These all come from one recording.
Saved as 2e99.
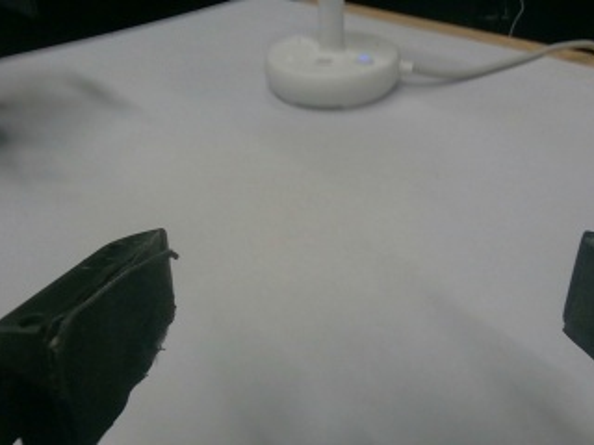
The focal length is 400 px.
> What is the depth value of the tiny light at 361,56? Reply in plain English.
That's 12.8 inches.
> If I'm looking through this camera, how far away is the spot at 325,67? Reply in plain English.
Looks like 12.5 inches.
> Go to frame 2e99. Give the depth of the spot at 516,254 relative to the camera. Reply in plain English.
Its depth is about 7.8 inches.
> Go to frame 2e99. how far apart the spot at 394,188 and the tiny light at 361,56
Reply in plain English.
They're about 5.4 inches apart.
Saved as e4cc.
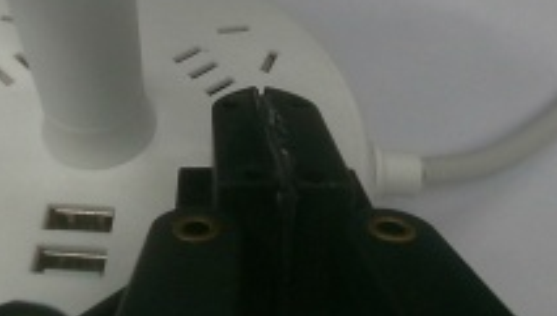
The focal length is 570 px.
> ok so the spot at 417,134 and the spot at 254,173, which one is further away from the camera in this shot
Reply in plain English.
It would be the spot at 417,134.
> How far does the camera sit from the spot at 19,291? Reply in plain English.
That's 3.8 inches.
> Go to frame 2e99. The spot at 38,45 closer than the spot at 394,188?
no
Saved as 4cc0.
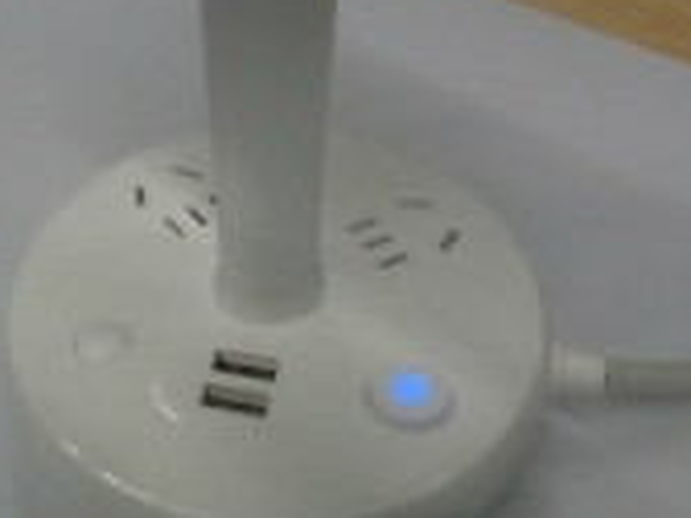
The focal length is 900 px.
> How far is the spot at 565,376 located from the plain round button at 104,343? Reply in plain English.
3.7 inches or so.
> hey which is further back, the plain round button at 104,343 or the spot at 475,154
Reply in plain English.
My answer is the spot at 475,154.
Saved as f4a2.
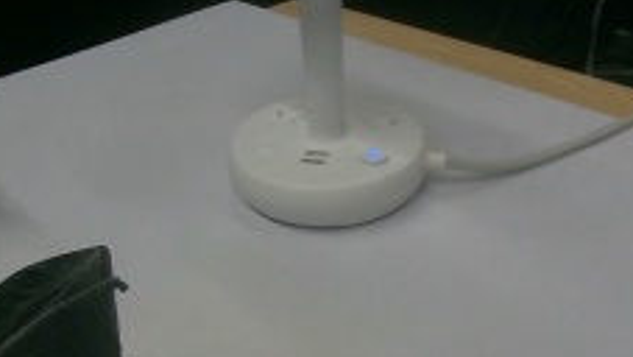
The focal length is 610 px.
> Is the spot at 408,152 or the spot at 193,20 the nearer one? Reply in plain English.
I'd say the spot at 408,152.
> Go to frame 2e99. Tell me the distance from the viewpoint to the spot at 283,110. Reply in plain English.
13.1 inches.
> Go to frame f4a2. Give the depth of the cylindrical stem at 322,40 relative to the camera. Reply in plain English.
Around 12.7 inches.
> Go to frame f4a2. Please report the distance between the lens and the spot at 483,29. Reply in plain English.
It's 66.0 inches away.
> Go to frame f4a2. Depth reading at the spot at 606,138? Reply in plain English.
I'd estimate 15.6 inches.
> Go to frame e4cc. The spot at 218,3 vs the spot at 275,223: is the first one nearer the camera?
no
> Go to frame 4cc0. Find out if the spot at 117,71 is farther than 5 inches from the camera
yes
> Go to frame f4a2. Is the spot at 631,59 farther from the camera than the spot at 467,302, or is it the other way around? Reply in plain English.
The spot at 631,59 is deeper.
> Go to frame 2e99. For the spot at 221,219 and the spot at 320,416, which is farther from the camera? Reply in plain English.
The spot at 221,219 lies farther out.
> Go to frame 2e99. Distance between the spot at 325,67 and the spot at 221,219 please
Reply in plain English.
Roughly 6.3 inches in a straight line.
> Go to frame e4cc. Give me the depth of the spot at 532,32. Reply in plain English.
7.7 inches from the camera.
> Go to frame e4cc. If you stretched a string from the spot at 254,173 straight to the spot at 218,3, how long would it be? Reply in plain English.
My estimate is 3.2 inches.
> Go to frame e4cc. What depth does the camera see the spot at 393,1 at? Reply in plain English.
It's roughly 7.8 inches from the lens.
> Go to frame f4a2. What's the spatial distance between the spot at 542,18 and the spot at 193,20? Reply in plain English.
Roughly 53.5 inches in a straight line.
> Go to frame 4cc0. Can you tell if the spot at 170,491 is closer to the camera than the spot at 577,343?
yes
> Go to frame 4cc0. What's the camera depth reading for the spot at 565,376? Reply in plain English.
Roughly 7.7 inches.
